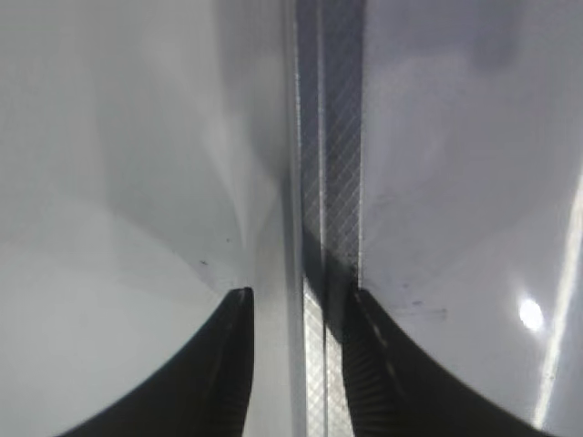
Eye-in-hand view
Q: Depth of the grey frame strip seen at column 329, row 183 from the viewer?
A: 117 millimeters
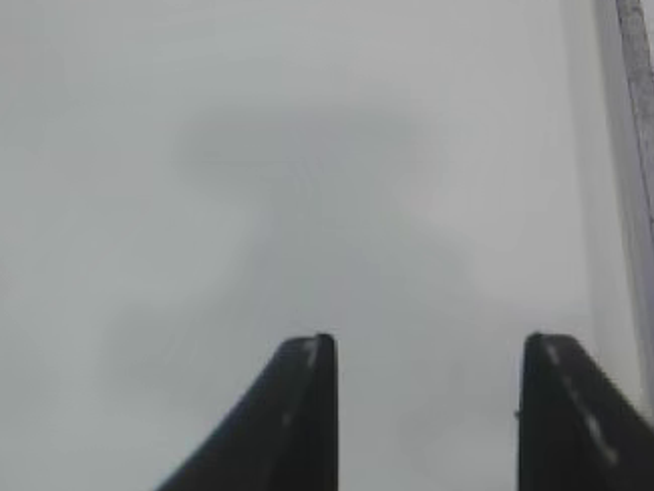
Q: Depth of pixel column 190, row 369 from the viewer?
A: 351 millimeters
